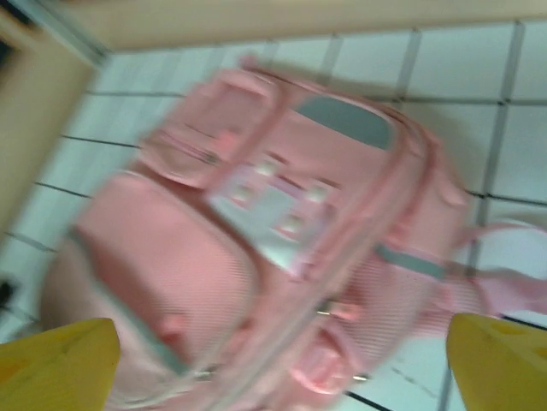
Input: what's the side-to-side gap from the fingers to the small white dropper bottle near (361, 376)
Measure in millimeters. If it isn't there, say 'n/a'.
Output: n/a
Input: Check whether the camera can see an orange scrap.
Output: no
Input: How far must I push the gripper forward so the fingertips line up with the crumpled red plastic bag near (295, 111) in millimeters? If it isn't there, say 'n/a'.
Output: n/a
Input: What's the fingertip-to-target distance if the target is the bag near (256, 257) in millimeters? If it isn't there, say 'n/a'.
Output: approximately 183 mm
